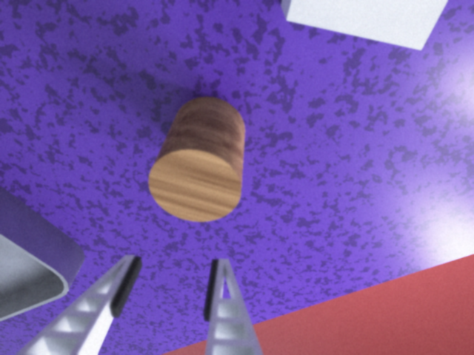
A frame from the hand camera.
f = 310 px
Must the jaws be moved left so they line up with the spot at pixel column 18, row 122?
=> yep
Looking at the gripper, is the spot at pixel column 244, row 95 off to its left or its right? Tell me briefly.
=> Should be right.
In this image, how far are the gripper's fingertips from the cylinder? Tell me briefly.
=> Roughly 4.1 centimetres.
Going 4 centimetres along the direction the fingers point: short of the spot at pixel column 18, row 122 still?
=> yep
At what distance from the camera does the spot at pixel column 244, row 95 appear? Tell me briefly.
=> Roughly 16.1 centimetres.
